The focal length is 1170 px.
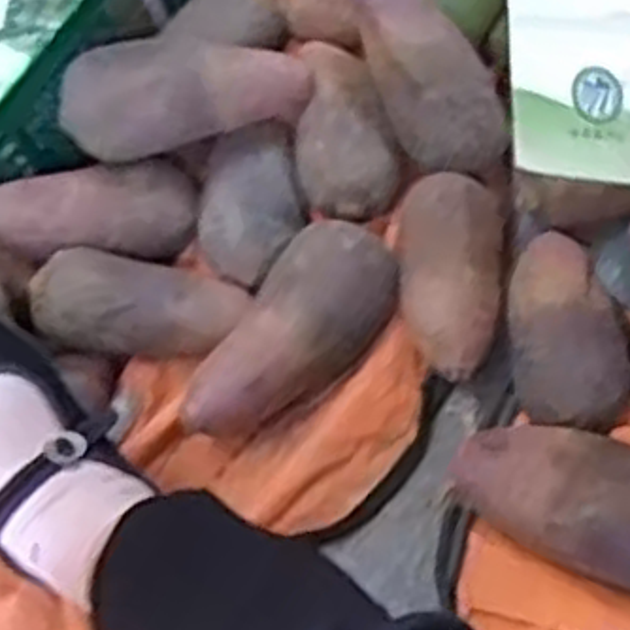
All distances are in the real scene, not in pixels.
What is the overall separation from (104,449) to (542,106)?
1.087ft

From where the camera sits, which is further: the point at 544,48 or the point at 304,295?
the point at 304,295

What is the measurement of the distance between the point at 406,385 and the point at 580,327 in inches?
5.02

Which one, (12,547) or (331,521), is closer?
(12,547)

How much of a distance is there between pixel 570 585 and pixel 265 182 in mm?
342

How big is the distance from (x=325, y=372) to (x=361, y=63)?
23.3 centimetres

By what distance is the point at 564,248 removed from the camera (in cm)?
76.4

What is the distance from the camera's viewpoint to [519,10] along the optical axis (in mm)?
562

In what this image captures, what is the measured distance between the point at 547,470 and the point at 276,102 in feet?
1.045

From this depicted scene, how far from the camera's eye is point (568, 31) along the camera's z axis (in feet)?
1.792

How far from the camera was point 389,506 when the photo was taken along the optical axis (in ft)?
2.498

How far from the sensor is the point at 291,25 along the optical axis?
892 mm

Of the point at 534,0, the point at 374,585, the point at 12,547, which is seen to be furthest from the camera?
the point at 374,585

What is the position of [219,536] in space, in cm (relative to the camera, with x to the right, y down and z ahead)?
(-4.6, 10.8, 58.4)

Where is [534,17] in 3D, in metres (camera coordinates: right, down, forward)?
(0.107, -0.145, 0.557)

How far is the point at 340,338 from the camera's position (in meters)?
0.776

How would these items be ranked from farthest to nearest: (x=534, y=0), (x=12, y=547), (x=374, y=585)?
1. (x=374, y=585)
2. (x=12, y=547)
3. (x=534, y=0)

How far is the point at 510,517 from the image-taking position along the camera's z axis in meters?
0.698

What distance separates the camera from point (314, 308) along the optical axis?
29.86 inches

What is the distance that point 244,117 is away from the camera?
816mm

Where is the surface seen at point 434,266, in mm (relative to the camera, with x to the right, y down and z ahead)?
(77, -31, 745)

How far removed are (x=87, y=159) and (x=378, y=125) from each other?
0.649 ft

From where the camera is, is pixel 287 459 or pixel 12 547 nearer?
pixel 12 547
